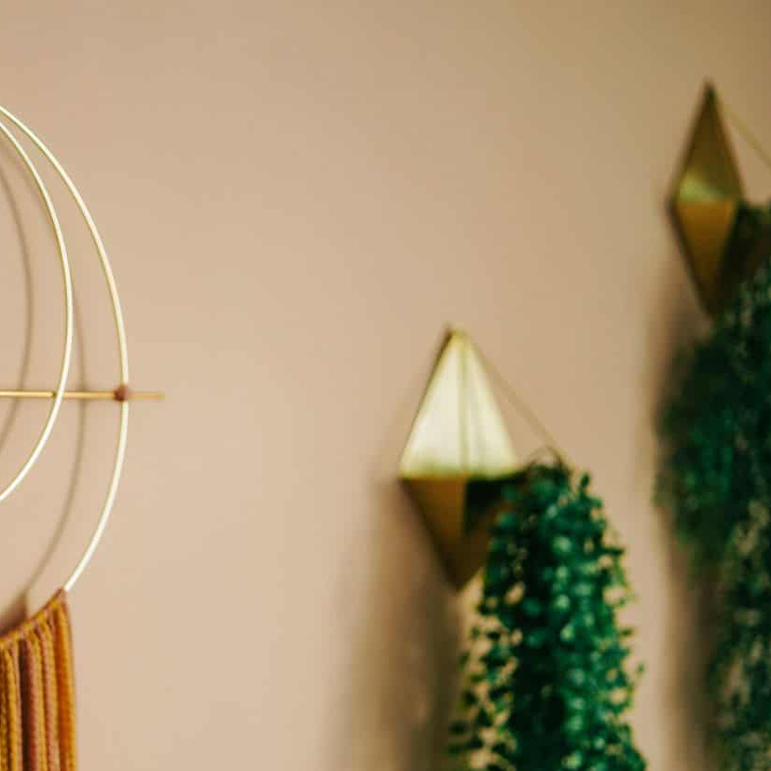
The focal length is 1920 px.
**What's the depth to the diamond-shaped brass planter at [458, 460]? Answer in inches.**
41.4 in

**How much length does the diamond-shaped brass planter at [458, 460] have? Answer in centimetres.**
14.0 cm

